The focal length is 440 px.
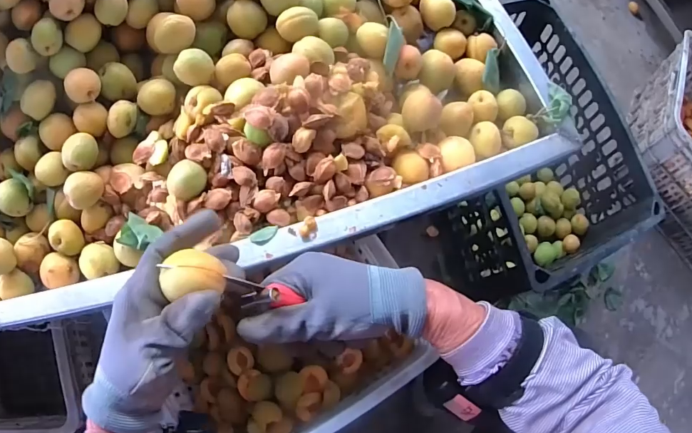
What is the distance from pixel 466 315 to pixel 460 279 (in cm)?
55.8

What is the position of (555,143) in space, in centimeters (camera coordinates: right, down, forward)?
(22.5, -6.8, 42.2)

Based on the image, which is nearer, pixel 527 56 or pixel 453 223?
pixel 527 56

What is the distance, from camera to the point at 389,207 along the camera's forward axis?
1.257 ft

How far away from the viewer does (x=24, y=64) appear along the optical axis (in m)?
0.328

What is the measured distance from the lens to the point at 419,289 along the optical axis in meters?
0.302

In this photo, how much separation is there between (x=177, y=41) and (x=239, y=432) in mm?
518

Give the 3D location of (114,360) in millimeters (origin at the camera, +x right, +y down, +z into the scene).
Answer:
(-141, 96, 241)

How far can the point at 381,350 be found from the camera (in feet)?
2.060

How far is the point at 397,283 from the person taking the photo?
30.6cm

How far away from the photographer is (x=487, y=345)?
0.299 meters

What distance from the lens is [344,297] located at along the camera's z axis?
298 mm

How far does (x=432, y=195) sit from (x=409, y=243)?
18.63 inches

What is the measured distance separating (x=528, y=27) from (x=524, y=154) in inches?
20.53

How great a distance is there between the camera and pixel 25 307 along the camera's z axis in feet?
1.076

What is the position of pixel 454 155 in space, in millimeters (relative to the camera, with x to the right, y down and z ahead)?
(108, -57, 420)

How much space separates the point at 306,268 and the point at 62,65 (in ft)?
1.077

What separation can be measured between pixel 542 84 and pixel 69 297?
0.530 meters

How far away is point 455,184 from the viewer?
1.298 ft
